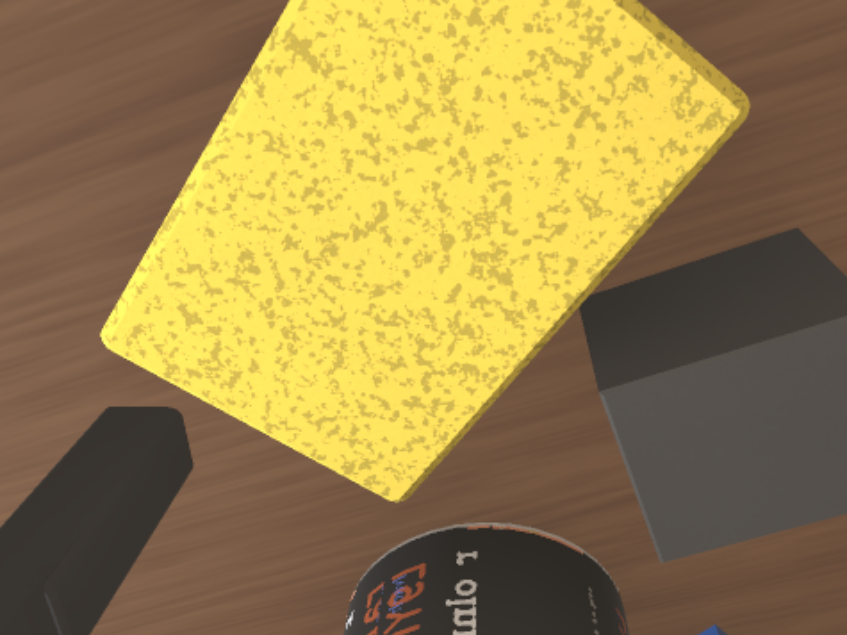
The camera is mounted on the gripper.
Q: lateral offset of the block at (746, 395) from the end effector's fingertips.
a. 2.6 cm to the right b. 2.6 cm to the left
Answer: a.
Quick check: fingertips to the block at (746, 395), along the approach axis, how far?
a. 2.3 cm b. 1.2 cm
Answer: a.
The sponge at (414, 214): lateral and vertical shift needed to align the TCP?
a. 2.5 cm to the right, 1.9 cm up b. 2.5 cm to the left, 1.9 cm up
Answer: b.
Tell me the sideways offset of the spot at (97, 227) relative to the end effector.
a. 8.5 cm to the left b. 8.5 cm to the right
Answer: a.
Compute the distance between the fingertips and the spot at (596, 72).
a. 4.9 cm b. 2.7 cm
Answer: a.
